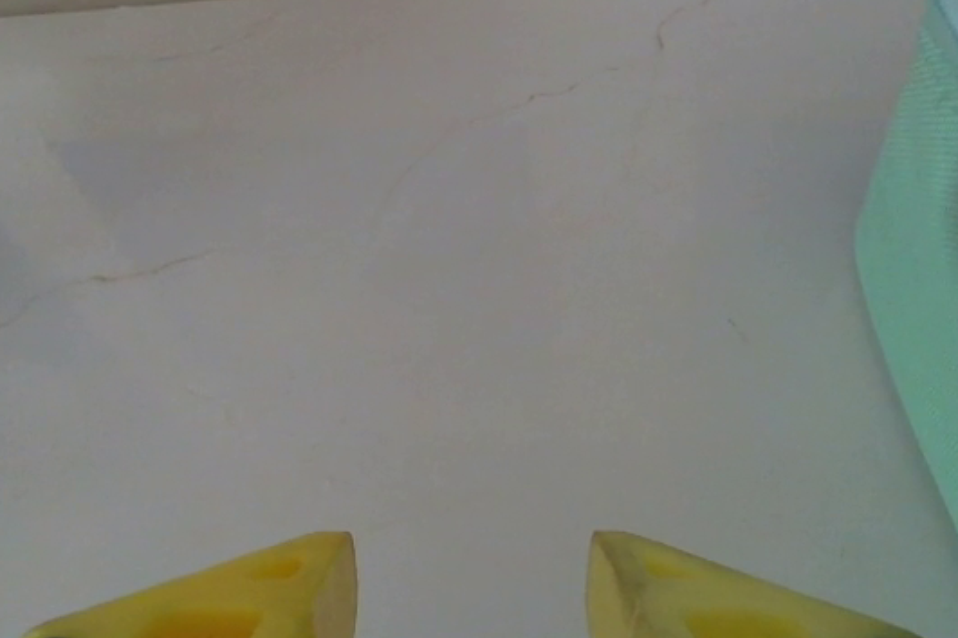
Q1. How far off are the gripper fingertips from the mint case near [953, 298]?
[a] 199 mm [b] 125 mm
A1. [b]

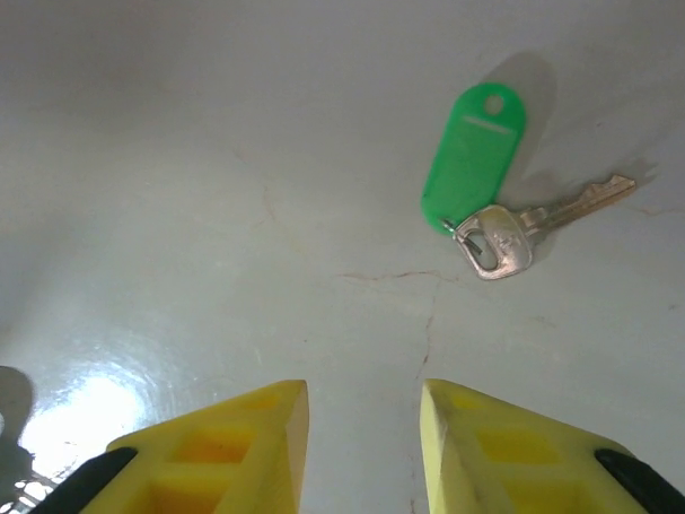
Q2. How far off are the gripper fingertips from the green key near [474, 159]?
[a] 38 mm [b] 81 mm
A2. [b]

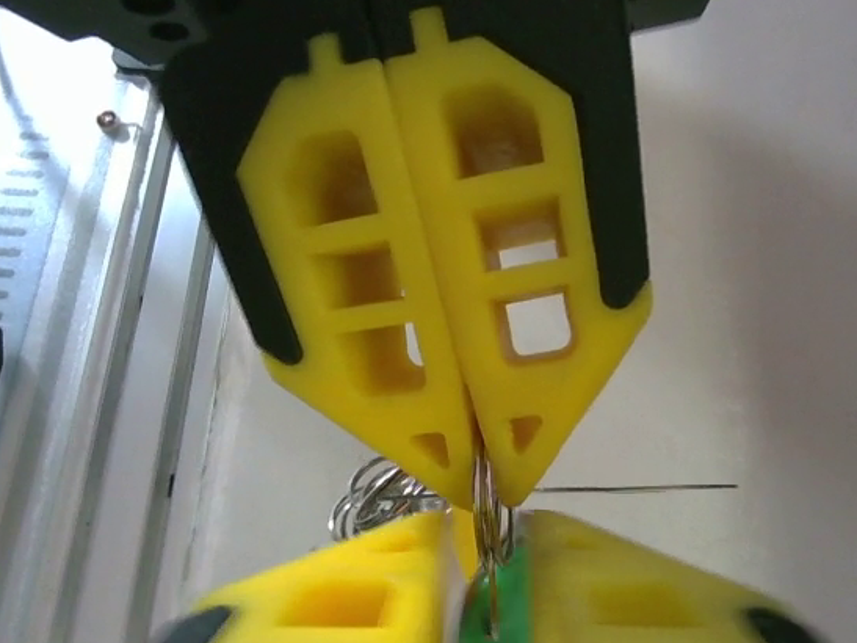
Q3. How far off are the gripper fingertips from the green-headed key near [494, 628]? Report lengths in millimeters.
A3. 14 mm

